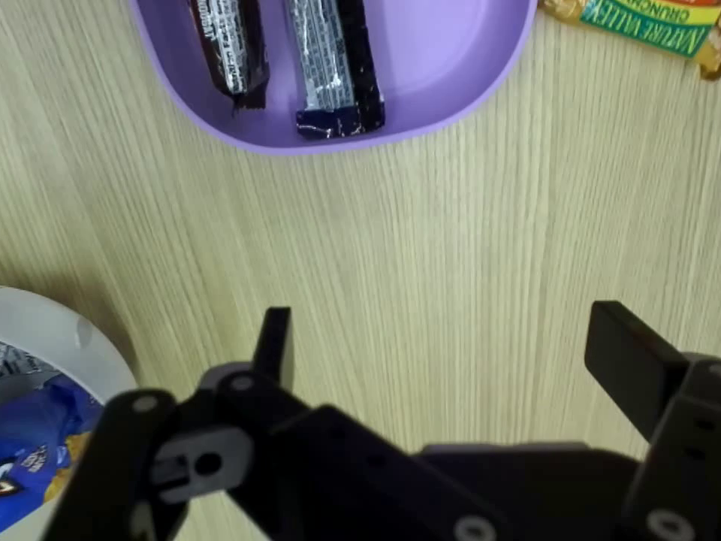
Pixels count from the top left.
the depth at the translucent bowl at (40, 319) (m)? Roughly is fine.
0.29 m
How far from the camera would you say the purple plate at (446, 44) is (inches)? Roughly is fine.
11 in
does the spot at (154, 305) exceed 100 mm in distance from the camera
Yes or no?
yes
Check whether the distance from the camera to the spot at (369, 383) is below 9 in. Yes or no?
no
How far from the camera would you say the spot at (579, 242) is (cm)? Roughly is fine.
36 cm
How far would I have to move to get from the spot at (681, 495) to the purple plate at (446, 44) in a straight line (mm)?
259 mm
